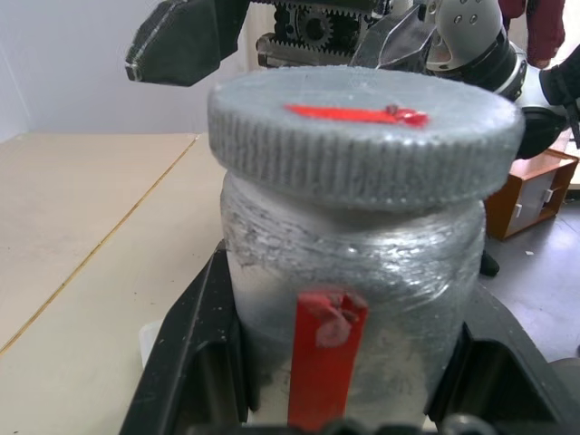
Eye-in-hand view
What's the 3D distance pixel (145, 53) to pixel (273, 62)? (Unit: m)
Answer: 0.072
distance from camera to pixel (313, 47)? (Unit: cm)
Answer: 14.2
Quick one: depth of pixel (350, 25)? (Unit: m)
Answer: 0.130
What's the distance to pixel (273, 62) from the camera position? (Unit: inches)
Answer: 6.0
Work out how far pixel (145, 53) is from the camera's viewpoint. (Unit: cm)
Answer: 9.1
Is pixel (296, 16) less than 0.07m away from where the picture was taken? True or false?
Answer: false
